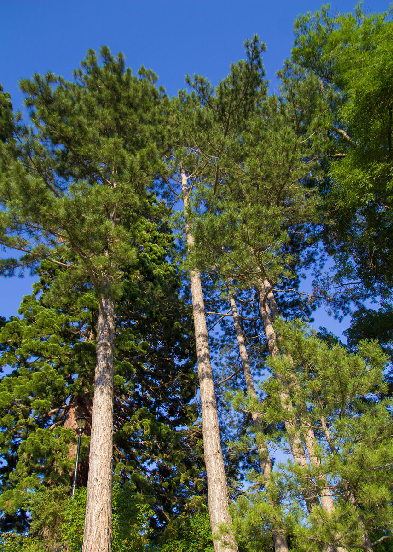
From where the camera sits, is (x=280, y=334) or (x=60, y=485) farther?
(x=60, y=485)

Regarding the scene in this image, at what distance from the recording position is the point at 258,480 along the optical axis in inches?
138

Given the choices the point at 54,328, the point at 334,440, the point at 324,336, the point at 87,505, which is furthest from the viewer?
the point at 324,336

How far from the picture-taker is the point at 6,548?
5.00 meters

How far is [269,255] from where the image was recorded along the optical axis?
5254mm

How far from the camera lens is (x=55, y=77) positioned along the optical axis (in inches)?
274

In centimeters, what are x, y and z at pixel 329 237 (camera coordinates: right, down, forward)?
(347, -102, 856)

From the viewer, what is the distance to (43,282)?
26.7 feet

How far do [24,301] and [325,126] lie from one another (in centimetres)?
809

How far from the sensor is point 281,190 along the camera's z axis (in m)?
6.27

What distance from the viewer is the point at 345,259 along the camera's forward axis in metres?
8.32

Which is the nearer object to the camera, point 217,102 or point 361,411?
point 361,411

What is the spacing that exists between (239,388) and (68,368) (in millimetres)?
5278

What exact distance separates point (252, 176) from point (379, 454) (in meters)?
5.05

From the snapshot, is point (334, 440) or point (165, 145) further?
point (165, 145)

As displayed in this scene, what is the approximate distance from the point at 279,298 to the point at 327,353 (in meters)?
5.65

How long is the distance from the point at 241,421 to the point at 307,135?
7545mm

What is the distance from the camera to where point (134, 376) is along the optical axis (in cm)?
819

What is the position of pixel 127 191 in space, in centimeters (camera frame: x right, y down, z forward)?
(-124, -154, 593)

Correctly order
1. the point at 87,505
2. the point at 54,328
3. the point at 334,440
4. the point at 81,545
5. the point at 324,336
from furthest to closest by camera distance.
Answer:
the point at 324,336 → the point at 54,328 → the point at 81,545 → the point at 87,505 → the point at 334,440

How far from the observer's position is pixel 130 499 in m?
5.57

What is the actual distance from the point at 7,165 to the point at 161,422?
22.4 ft

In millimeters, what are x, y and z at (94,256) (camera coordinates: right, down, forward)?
(-1533, -286, 4910)
